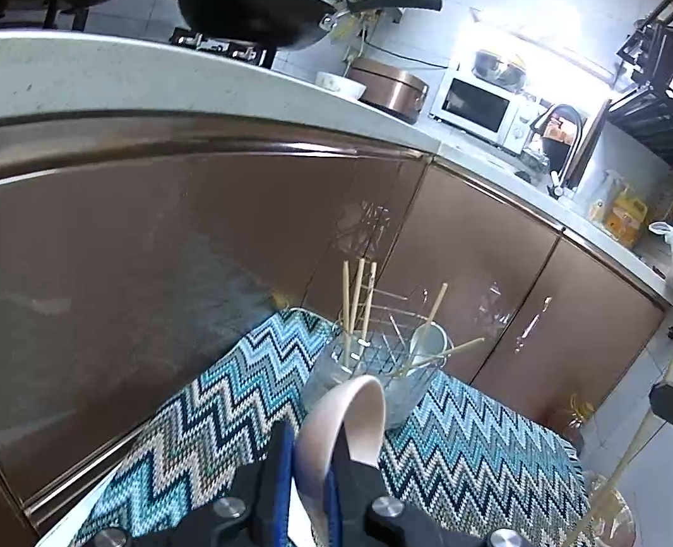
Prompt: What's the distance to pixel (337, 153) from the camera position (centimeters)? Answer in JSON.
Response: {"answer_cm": 53.0}

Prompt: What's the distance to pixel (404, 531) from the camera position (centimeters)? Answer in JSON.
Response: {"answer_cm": 6.4}

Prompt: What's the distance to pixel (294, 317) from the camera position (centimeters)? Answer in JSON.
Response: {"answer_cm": 61.4}

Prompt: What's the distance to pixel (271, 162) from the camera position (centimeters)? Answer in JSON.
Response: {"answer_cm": 39.2}

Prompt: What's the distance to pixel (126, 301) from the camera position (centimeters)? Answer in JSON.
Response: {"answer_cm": 28.6}

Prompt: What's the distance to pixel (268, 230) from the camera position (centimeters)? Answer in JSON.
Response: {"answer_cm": 46.1}

